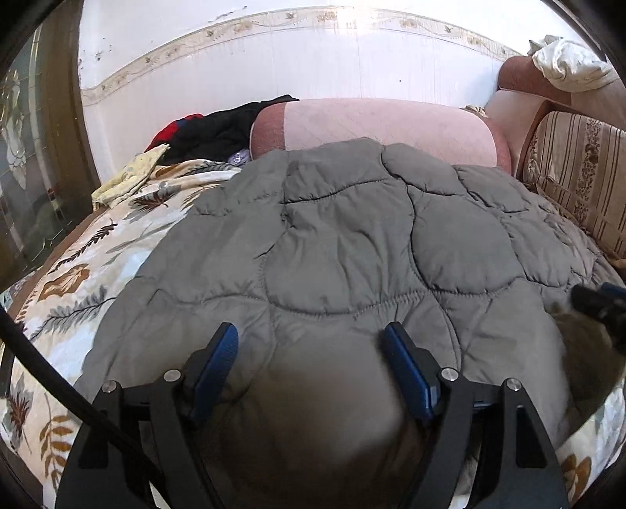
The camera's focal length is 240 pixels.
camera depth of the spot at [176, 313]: 12.4 centimeters
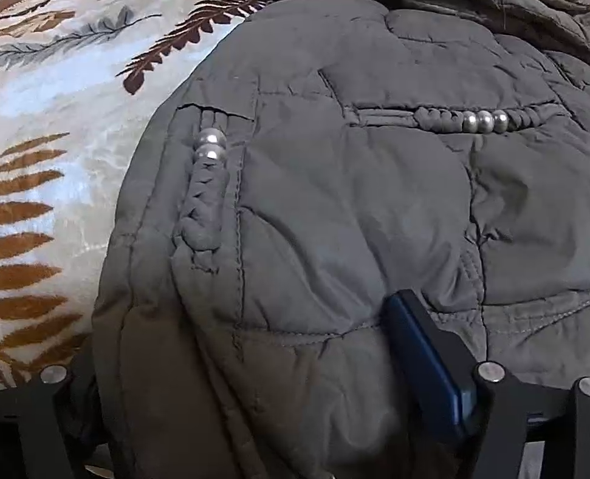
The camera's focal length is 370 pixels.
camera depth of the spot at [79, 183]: 15.1 centimeters
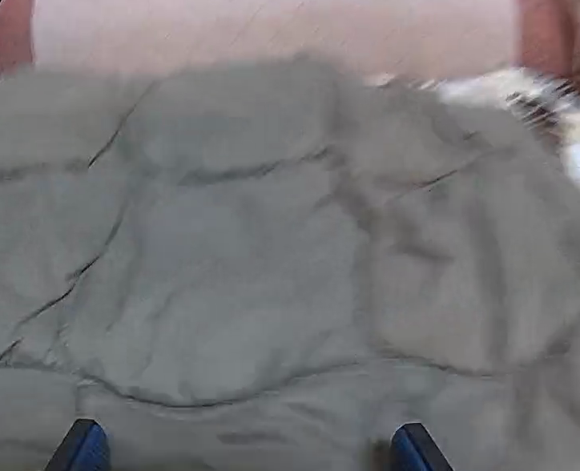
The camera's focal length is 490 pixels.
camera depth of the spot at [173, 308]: 13.4 centimeters
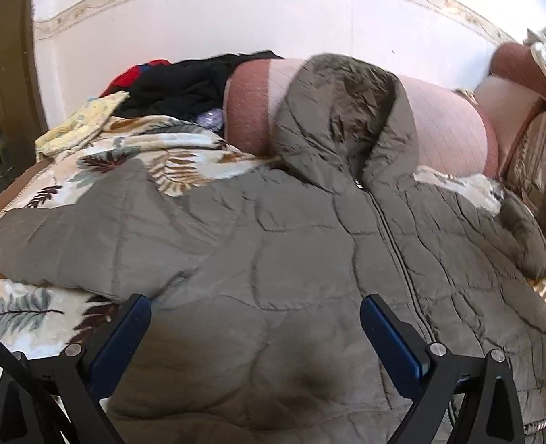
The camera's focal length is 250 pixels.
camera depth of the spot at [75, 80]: 63.6 centimeters
